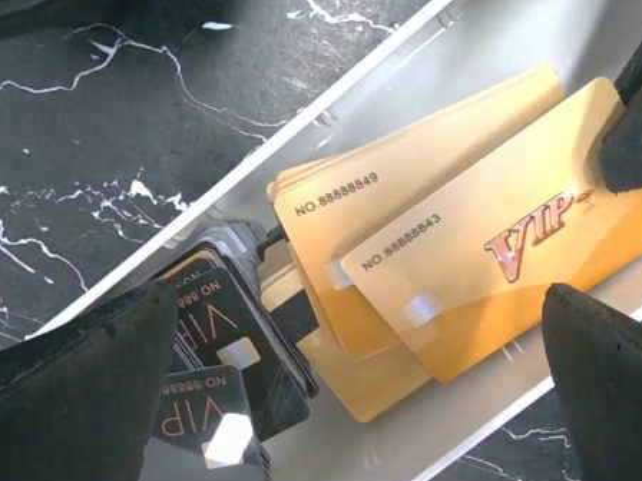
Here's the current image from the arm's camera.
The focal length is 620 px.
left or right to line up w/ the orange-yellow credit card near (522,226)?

To reach the orange-yellow credit card near (522,226), the hand has to go right.

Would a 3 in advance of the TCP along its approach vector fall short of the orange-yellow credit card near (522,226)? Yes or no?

No

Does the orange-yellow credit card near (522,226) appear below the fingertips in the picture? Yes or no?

No.

